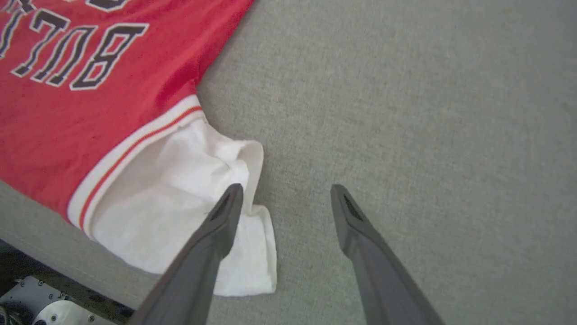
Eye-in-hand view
From where this photo was taken, how far away is pixel (245, 73) in cm? Just the number.
18.2
What's the distance from my viewpoint to pixel (233, 62) in cm? Just the number.
18.5
How far into the scene is pixel (206, 35), counting from the camera in cm? Just the number.
18.6
